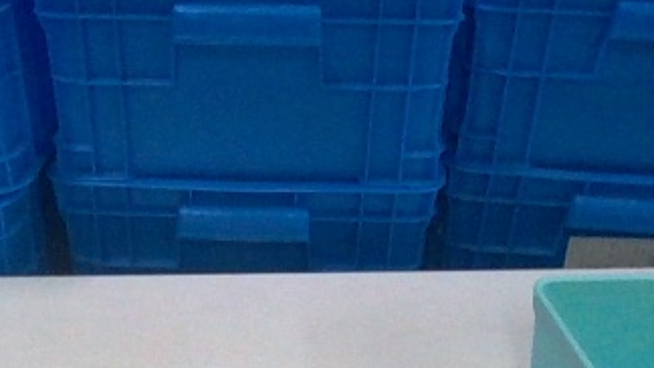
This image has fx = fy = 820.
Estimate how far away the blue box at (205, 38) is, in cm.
58.7
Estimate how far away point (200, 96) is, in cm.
60.3
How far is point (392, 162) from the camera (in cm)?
63.2
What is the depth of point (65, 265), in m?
0.711
